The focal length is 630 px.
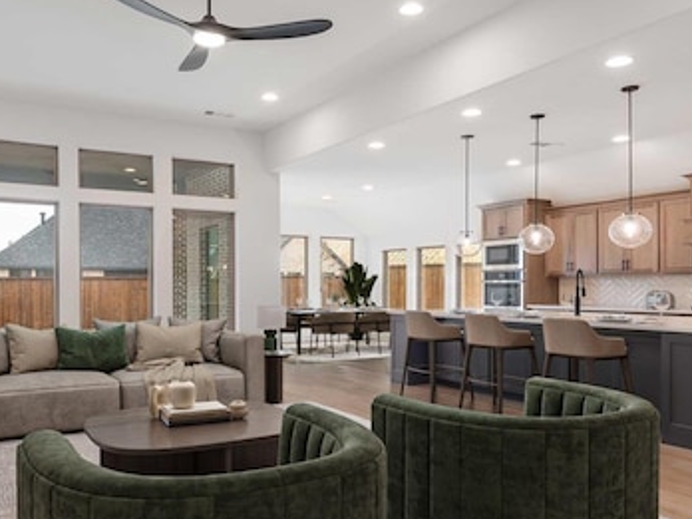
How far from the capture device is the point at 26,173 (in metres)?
6.85

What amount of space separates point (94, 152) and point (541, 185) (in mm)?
5988

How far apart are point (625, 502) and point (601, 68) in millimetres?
3456

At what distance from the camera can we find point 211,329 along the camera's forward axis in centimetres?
551

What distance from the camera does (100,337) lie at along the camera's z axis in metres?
4.93

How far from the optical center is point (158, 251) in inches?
296

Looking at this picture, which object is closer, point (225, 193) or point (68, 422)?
point (68, 422)

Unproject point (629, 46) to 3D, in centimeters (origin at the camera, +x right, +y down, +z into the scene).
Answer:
(176, -132, 407)

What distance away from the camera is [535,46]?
4.39m

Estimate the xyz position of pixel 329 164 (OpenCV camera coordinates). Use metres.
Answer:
(-0.22, -1.20, 8.03)

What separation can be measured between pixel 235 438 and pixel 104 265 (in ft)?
16.9

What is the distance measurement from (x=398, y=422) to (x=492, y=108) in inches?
159

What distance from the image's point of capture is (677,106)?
5.63m

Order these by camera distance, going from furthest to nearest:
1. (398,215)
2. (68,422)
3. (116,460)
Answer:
1. (398,215)
2. (68,422)
3. (116,460)

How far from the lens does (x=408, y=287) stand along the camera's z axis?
467 inches

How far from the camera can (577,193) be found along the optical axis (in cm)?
902

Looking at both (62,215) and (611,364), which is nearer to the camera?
(611,364)

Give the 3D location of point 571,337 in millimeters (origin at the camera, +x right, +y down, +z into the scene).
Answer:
(1634, 569, 4636)

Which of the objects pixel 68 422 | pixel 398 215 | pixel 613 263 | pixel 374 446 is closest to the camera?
pixel 374 446

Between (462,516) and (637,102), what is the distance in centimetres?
464

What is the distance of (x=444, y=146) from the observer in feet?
23.4

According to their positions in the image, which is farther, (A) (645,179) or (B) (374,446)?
(A) (645,179)

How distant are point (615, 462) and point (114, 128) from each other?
6779 mm
